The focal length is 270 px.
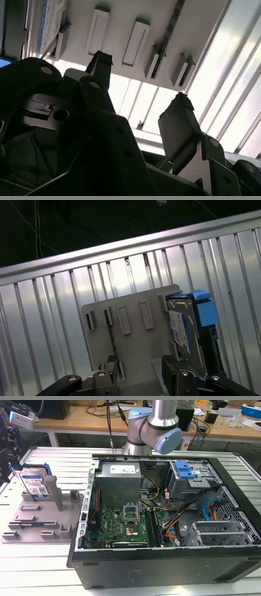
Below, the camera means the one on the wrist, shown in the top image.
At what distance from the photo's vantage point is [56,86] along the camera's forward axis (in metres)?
0.109

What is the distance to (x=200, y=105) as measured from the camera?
0.376 metres

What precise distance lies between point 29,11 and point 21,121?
91 millimetres

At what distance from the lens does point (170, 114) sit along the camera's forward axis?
0.150 meters

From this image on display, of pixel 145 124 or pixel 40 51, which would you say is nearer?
pixel 40 51

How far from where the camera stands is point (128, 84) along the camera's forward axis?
14.16 inches

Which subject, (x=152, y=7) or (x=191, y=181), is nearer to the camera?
(x=191, y=181)

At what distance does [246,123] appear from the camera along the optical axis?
392 mm

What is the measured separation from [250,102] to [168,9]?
17.8 centimetres

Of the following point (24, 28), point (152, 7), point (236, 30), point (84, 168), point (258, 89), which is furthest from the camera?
point (258, 89)

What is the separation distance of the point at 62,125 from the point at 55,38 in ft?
0.620

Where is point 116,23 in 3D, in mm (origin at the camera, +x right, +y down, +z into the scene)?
(-17, -86, 308)

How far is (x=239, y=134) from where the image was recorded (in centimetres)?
40.2

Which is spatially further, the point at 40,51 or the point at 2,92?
the point at 40,51

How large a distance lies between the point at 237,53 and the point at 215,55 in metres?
0.027

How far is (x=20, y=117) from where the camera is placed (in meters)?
0.098

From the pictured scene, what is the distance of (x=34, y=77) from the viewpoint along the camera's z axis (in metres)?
0.096

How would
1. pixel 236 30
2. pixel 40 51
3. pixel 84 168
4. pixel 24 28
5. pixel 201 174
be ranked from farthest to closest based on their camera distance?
pixel 236 30, pixel 40 51, pixel 24 28, pixel 201 174, pixel 84 168

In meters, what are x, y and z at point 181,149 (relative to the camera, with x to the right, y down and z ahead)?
(0.024, 0.024, 0.127)

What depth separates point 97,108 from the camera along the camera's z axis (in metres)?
0.099

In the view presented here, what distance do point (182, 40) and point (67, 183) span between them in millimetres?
277

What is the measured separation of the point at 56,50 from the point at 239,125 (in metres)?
0.276

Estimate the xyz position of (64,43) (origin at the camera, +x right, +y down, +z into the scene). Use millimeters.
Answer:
(-74, -61, 299)
